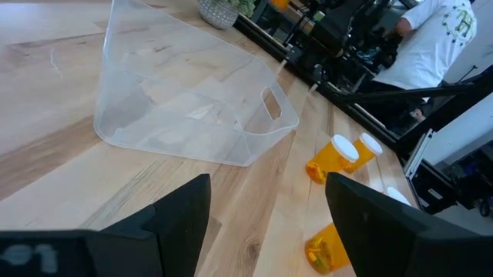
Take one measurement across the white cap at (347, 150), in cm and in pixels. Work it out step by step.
True size ≈ 4.4 cm
Edges: (333, 136), (356, 159)
Size in the image = sqrt((356 - 333)^2 + (159 - 136)^2) = 33 px
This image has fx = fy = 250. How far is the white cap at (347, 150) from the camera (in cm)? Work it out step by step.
Depth = focal length * true size / size in the image = 250 * 4.4 / 33 = 33.3 cm
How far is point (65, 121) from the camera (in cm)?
21.2
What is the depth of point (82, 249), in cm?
3.7
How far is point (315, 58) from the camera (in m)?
0.669
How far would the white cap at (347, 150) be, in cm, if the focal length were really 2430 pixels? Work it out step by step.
Depth = focal length * true size / size in the image = 2430 * 4.4 / 33 = 324.0 cm
